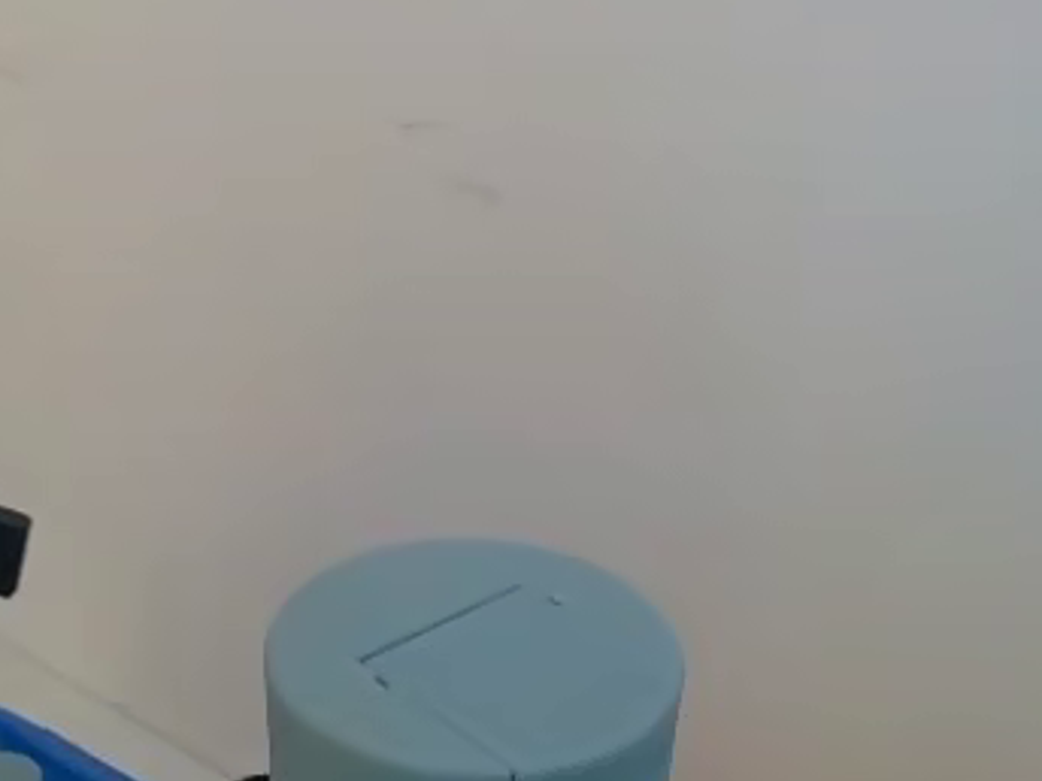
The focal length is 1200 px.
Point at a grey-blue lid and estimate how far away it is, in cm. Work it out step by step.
Location: (471, 694)
Opposite edges: (271, 729), (673, 729)
Size in the image = 673 - 271 = 402 px
True size ≈ 4.2 cm
Depth = focal length * true size / size in the image = 1200 * 4.2 / 402 = 12.5 cm
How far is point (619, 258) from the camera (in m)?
0.45
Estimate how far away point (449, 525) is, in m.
0.55
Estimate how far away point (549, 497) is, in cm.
50.4
